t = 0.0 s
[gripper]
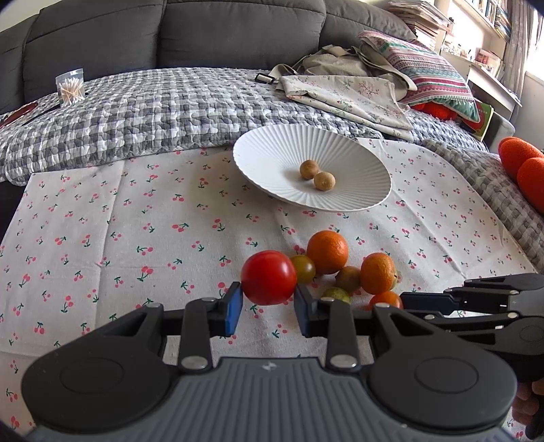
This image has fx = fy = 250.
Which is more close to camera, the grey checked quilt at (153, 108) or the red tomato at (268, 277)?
the red tomato
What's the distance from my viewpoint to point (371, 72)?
around 24.2 inches
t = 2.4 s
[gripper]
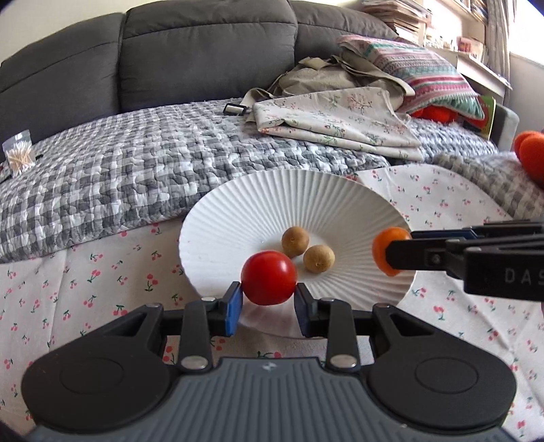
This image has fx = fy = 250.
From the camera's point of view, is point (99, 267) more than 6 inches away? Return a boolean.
true
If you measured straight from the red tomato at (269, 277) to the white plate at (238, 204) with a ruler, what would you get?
around 5.9 inches
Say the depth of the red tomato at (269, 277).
around 5.4 inches
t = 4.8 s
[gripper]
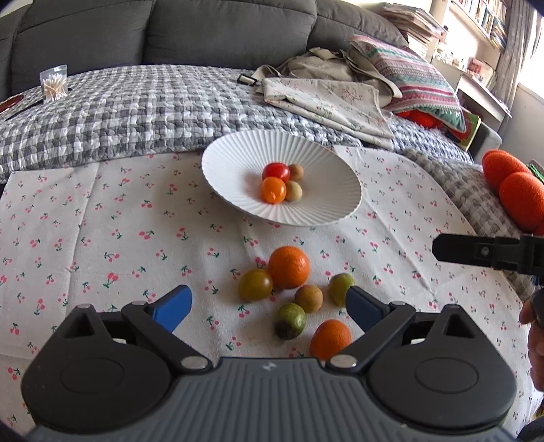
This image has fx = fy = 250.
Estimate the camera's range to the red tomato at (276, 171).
around 13.1 inches
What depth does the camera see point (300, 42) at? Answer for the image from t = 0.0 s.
around 28.2 inches
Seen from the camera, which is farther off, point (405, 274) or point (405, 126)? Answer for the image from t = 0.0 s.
point (405, 126)
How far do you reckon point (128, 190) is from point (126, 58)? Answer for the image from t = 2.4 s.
around 24.9 inches
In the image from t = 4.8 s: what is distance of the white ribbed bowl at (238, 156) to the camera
around 14.0 inches
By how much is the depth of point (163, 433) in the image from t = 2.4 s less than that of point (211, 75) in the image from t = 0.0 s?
22.4 inches
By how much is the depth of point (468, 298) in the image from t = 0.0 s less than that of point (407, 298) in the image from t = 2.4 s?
2.0 inches
